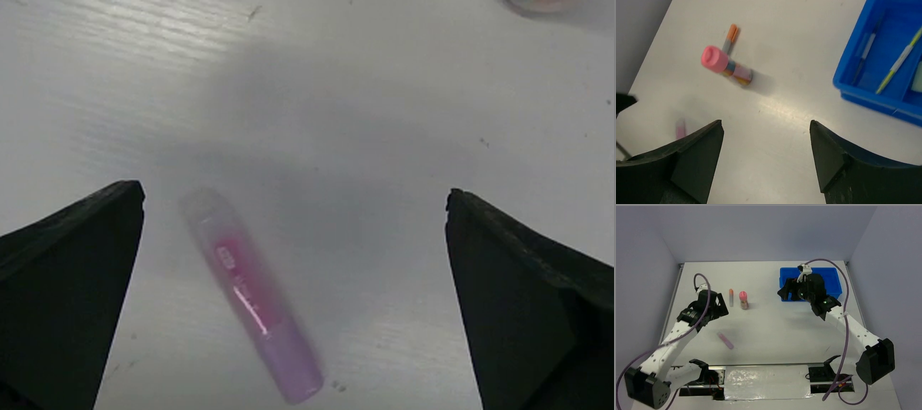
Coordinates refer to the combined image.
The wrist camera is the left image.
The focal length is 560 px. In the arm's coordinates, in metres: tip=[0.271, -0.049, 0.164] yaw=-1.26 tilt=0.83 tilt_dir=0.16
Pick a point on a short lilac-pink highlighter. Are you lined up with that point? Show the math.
Short lilac-pink highlighter: at (253, 292)
Where the gripper would land, going straight down: (257, 150)
Error right in the image: about -0.002 m
Error up in the image: about -0.073 m
Image right, in the arm's axes = (cos(yaw), sin(yaw)) = (cos(-1.26), sin(-1.26)) = (0.306, -0.952)
Image up, in the arm's axes = (-sin(yaw), cos(yaw)) = (0.952, 0.306)
Move = error right * image right + error up * image up = -0.002 * (0.306, -0.952) + (-0.073) * (0.952, 0.306) = (-0.070, -0.020) m
New position = tip + move = (0.271, -0.049) + (-0.070, -0.020) = (0.201, -0.069) m
Length of the move = sqrt((-0.070)^2 + (-0.020)^2) = 0.073 m
Lined up (within 0.02 m)? 0.073 >= 0.02, so no
